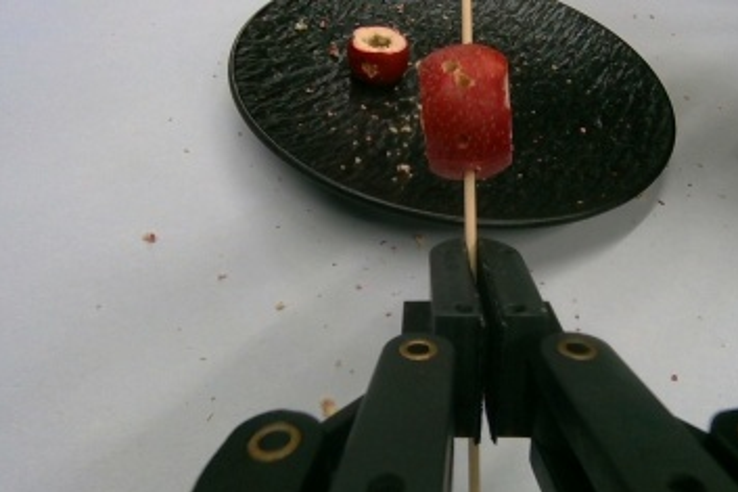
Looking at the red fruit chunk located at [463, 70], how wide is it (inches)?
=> 0.7
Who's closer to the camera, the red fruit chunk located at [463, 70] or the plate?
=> red fruit chunk
